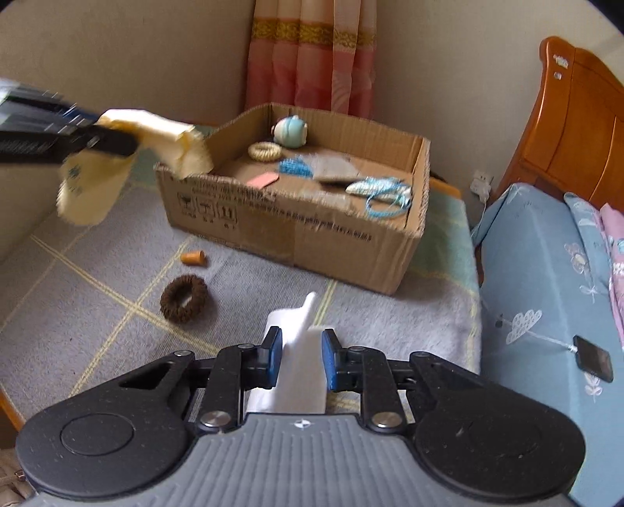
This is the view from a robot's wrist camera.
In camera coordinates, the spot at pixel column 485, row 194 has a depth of 101.7 cm.
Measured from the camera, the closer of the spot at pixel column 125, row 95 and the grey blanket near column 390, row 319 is the grey blanket near column 390, row 319.
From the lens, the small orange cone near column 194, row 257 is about 26.5 cm away.
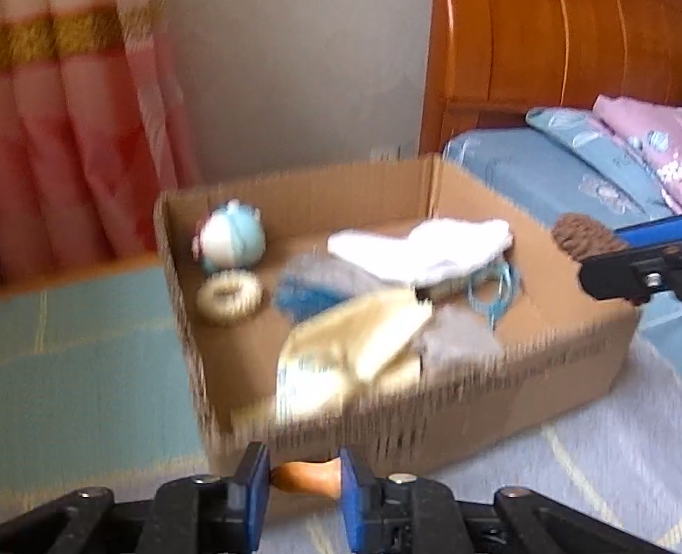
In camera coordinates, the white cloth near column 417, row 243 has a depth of 36.4 cm.
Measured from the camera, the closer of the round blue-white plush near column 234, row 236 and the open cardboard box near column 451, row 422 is the open cardboard box.
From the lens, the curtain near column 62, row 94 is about 59.2 cm away.
